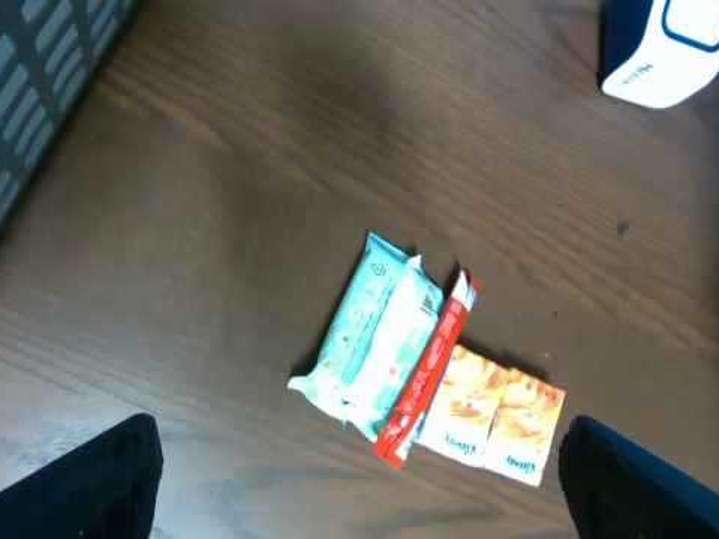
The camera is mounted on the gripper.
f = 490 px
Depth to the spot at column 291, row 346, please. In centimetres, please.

33.9 cm

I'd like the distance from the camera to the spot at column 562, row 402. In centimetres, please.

40.4 cm

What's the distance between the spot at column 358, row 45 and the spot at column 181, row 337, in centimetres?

25.7 cm

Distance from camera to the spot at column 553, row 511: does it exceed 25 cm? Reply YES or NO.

YES

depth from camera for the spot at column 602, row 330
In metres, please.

0.425 m

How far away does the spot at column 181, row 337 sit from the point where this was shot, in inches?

12.5 in

